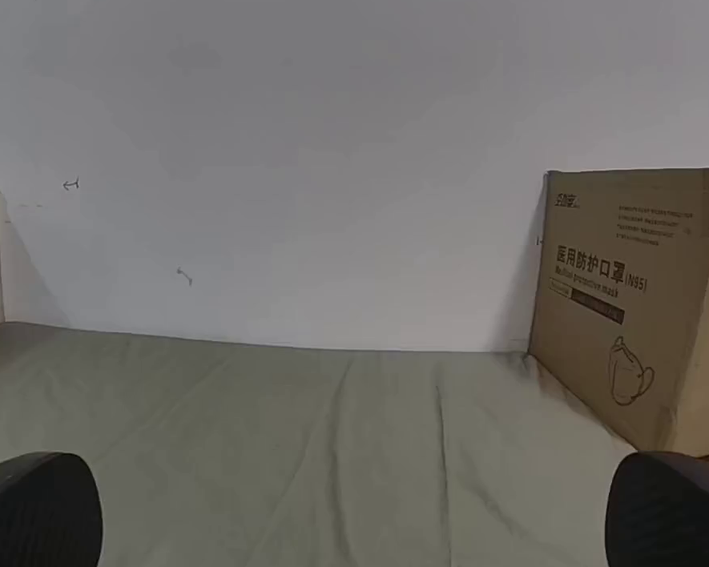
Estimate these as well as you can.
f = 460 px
straight-line distance the surface at (x=232, y=188) to the surface at (x=128, y=549) ... 84.5 cm
the surface at (x=263, y=163) distance to camera ... 106.4 cm
the surface at (x=703, y=346) z distance from camera ... 58.6 cm
which nearer the surface at (x=232, y=188) or the surface at (x=589, y=516) ... The surface at (x=589, y=516)
